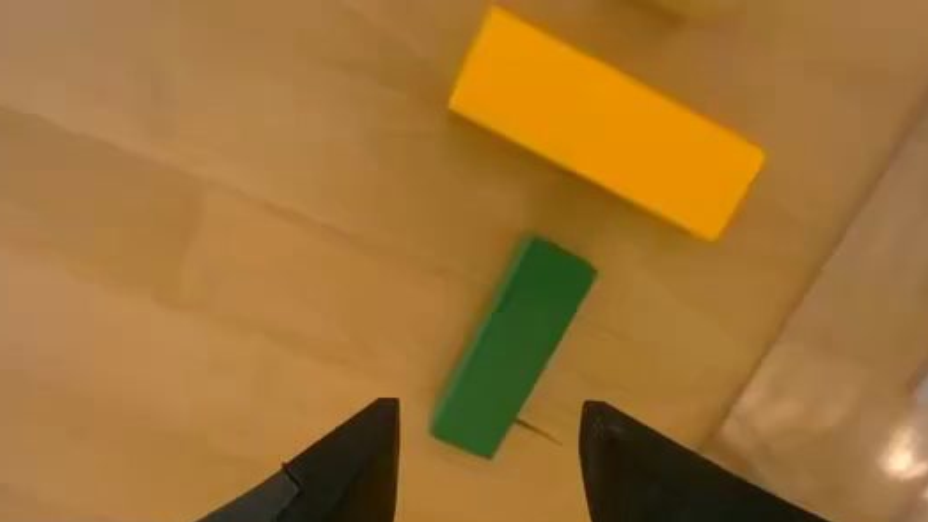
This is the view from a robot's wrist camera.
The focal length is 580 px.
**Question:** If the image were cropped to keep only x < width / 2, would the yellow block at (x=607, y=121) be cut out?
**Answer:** yes

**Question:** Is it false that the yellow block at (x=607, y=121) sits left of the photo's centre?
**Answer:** yes

